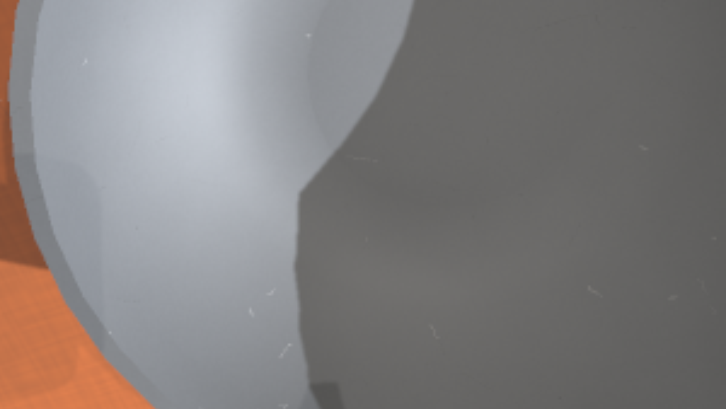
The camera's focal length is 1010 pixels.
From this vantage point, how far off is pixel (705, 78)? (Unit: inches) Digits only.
6.6
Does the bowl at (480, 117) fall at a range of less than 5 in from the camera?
no
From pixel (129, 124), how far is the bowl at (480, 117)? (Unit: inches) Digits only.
2.4
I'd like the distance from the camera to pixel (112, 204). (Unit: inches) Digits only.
6.3
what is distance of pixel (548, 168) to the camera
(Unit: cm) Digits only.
18.1
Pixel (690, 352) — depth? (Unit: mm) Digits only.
170
